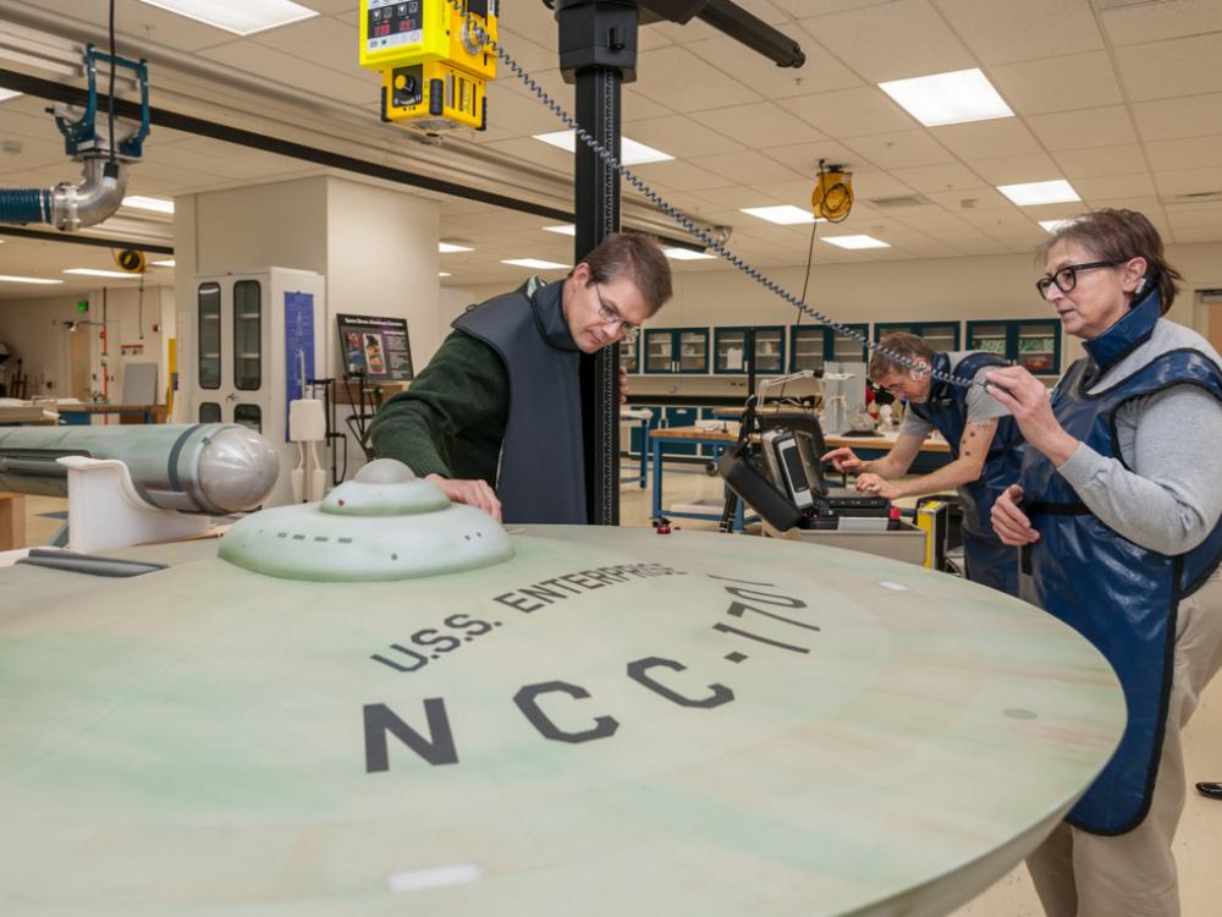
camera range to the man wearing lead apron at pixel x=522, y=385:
3.00 m.
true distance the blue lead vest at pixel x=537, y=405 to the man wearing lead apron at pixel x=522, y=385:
0.06 m.
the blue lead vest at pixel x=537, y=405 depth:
3.02 m.
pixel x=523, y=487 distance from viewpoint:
3.02 m.
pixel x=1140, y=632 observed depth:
2.57 m.
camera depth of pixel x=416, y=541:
1.97 m.
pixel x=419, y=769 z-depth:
1.56 m.
